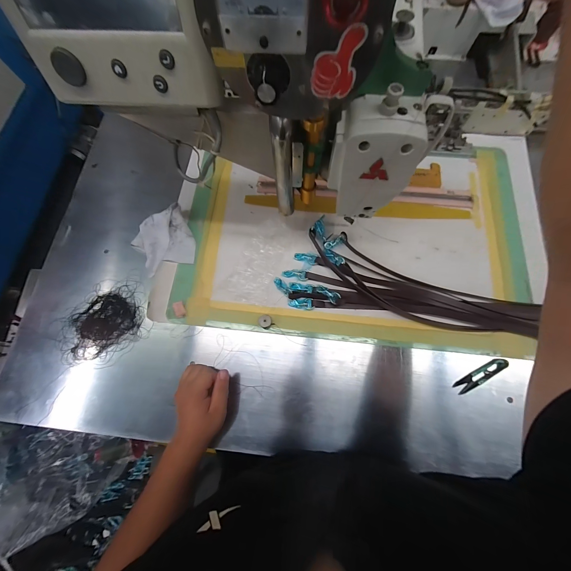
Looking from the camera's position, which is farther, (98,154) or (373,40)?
(98,154)

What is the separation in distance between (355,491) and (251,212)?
0.495 meters

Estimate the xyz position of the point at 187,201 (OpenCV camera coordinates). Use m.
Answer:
(-0.225, -0.192, 0.558)

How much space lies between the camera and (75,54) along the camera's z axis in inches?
9.75

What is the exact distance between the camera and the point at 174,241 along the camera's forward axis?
520 millimetres

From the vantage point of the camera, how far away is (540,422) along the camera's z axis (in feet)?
0.665

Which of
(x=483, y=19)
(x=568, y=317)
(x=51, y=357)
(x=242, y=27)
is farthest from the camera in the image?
(x=483, y=19)

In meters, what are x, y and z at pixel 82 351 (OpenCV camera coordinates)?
(-0.391, 0.126, 0.467)

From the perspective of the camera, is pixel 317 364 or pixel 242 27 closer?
pixel 242 27

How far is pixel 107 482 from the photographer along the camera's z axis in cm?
57.0

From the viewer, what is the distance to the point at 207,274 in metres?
0.506

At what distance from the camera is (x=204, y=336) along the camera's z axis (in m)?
0.475

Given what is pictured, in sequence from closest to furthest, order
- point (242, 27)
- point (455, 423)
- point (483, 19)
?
point (242, 27) < point (455, 423) < point (483, 19)

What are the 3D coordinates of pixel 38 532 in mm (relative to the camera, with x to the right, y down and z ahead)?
(-528, 527, 519)

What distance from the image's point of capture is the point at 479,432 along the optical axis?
1.279 ft

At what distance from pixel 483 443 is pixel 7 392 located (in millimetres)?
848

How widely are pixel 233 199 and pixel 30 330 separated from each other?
48.6 cm

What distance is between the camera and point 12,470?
56.4cm

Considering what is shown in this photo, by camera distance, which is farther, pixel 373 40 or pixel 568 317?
pixel 568 317

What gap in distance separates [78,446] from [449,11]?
4.551ft

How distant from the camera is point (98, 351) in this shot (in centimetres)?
47.0

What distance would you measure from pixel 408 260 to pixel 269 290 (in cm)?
29.4

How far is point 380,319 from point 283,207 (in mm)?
288
